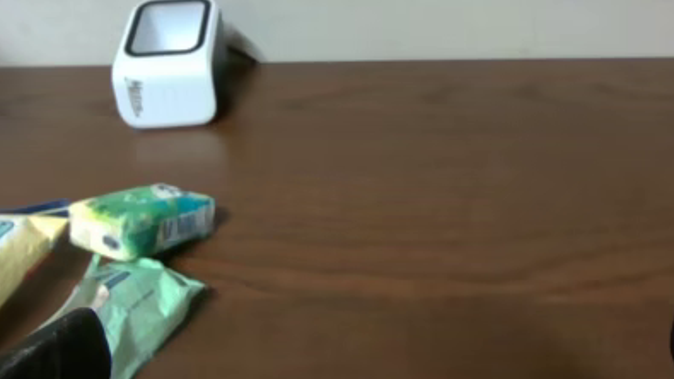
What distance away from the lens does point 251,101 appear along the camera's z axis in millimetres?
541

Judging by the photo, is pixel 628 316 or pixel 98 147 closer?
pixel 628 316

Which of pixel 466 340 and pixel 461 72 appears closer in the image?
pixel 466 340

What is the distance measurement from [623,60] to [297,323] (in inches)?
17.77

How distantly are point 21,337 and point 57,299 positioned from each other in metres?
0.028

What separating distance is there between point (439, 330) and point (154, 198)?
190mm

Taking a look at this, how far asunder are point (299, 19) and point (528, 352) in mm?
415

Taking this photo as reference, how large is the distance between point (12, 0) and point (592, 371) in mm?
657

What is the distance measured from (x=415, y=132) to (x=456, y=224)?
4.84 inches

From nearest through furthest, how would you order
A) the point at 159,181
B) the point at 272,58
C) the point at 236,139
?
the point at 159,181, the point at 236,139, the point at 272,58

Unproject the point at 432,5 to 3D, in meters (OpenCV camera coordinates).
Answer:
(0.097, -0.186, 0.545)

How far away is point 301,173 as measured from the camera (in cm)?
43.5

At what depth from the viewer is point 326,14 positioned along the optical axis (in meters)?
0.567

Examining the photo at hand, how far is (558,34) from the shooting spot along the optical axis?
21.39 inches

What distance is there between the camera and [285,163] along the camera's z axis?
448 millimetres

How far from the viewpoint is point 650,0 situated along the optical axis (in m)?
0.510

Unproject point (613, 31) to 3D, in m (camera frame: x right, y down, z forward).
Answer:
(0.282, -0.160, 0.534)

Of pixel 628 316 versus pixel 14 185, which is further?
pixel 14 185

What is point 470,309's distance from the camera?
0.311 meters

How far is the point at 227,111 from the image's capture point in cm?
52.8

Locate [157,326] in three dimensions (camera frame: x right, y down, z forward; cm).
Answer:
(-9.3, 7.1, 30.4)

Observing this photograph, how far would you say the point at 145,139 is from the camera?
0.497 metres

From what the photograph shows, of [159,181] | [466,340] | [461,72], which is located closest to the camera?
[466,340]
